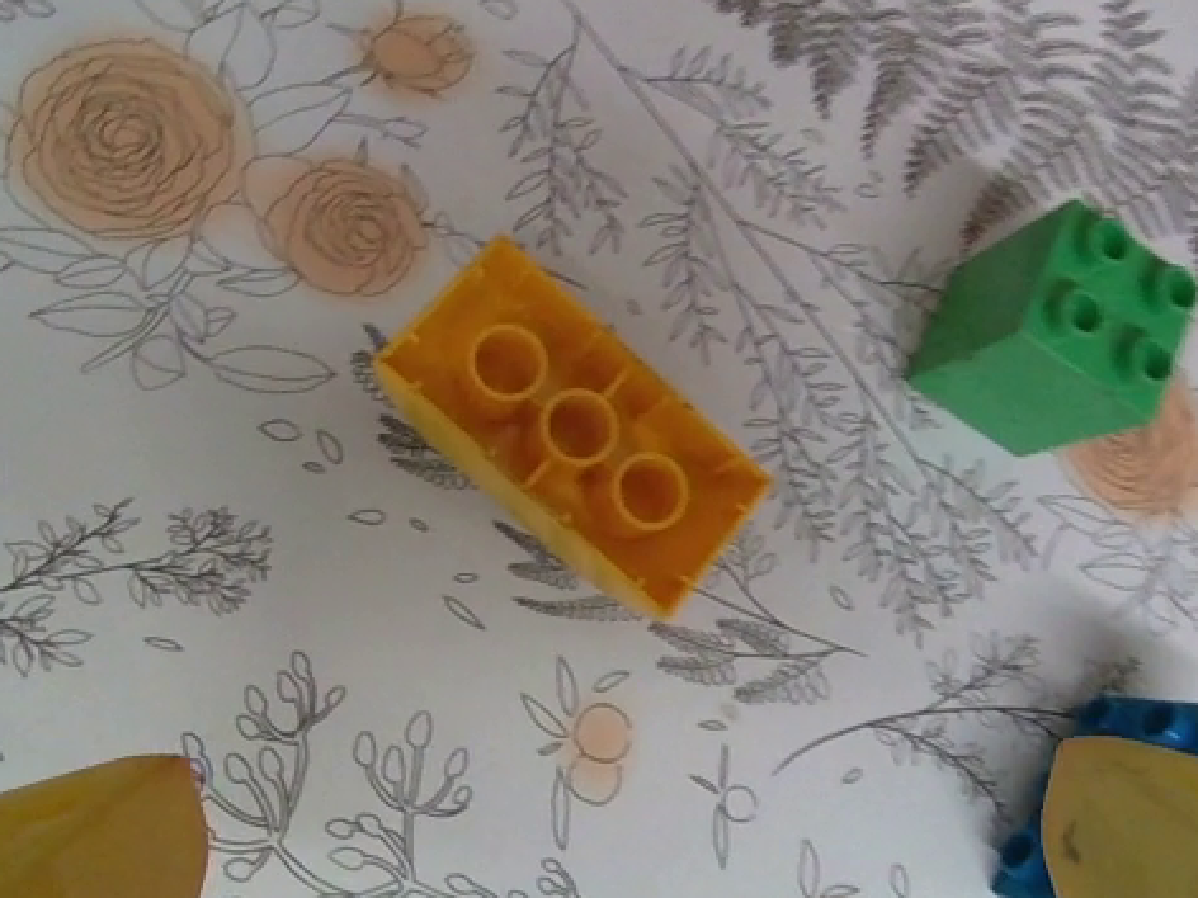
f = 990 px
Q1. Is the green block at (1057,325) too wide to fit in a gripper that opens to 8 centimetres?
Options: No | Yes
A1. No

Q2. Seen in the photo, is the yellow-orange brick at (577,427) positioned left or right of the green block at (1057,325)?
Options: right | left
A2. left

